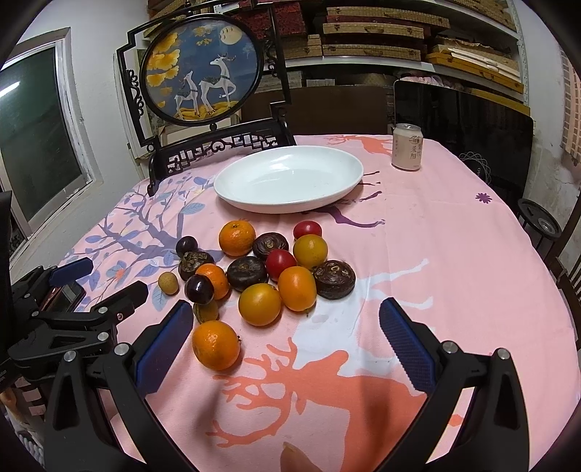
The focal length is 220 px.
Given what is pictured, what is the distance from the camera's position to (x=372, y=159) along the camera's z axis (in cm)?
45.0

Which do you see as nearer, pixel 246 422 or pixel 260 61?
pixel 246 422

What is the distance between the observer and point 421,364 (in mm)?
63

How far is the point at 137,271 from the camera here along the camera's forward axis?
10.24 inches

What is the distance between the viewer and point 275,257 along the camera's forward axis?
221mm

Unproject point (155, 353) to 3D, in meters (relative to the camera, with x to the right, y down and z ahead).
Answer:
(-0.051, 0.045, 0.067)

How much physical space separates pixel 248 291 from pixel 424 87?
3.895 ft

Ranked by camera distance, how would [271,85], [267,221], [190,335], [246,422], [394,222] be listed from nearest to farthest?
[246,422]
[190,335]
[394,222]
[267,221]
[271,85]

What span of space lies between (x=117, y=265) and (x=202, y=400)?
0.866ft

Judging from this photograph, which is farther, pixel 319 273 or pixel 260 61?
pixel 260 61

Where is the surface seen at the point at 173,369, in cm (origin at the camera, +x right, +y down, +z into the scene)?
(-10.2, 11.8, 15.5)

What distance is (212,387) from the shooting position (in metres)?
0.142

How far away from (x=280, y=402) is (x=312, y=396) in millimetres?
24

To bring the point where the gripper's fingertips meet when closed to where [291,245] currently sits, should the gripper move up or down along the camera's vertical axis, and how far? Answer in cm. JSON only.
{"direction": "up", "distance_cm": 2.6}

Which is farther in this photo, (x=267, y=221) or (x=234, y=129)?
(x=234, y=129)

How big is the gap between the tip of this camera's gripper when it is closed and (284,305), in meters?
0.081

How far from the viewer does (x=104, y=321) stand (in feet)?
0.301

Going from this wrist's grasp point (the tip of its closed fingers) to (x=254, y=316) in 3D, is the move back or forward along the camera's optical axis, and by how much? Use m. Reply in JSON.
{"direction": "forward", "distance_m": 0.046}

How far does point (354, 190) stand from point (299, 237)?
152 millimetres

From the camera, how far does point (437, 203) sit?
0.294 m

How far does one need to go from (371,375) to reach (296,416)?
64mm

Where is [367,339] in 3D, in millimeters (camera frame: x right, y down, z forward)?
(66, 85, 164)

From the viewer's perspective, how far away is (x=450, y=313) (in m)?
0.160

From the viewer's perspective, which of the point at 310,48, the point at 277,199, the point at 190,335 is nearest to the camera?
the point at 190,335

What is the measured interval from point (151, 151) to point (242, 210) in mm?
369

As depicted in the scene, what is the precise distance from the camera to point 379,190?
1.117ft

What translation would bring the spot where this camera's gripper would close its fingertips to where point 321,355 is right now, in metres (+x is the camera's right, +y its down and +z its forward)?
(0.026, 0.059, 0.031)
